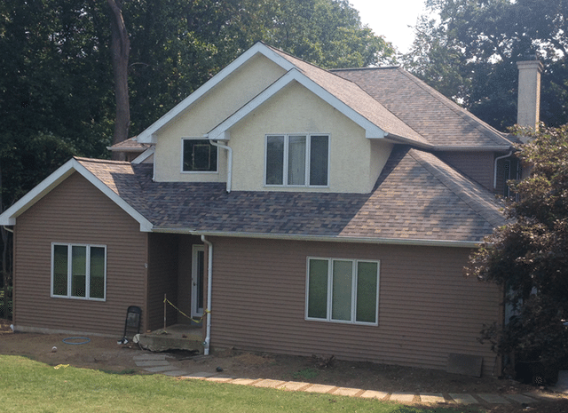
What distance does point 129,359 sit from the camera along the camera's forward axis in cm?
1474

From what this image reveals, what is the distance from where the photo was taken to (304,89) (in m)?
16.0

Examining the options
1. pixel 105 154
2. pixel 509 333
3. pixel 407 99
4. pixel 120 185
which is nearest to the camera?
pixel 509 333

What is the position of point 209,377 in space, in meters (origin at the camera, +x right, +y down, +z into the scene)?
(-1.62, 3.68, 13.17)

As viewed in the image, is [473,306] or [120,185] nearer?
[473,306]

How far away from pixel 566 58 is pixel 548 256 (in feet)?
100

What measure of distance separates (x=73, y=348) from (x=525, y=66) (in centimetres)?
1630

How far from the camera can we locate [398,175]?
51.2 ft

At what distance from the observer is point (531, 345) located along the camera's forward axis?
385 inches

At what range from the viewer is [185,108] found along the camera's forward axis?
59.3 ft

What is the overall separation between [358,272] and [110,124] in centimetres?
2228

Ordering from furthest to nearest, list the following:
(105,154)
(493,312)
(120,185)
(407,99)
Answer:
1. (105,154)
2. (407,99)
3. (120,185)
4. (493,312)

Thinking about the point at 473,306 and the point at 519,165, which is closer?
the point at 473,306

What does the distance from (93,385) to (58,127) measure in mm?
19691

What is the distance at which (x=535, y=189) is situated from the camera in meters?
10.5

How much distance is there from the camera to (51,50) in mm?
29750

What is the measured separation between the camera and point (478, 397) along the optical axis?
11.6 m

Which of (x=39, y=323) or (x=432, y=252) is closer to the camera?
(x=432, y=252)

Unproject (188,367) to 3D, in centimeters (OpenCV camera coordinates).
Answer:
(-220, 371, 1411)

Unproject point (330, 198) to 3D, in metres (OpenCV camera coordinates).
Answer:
(1.18, -0.20, 15.44)

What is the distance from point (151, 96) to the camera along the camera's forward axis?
33312mm

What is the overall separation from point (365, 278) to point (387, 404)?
3752mm

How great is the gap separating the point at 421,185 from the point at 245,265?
4.75 metres
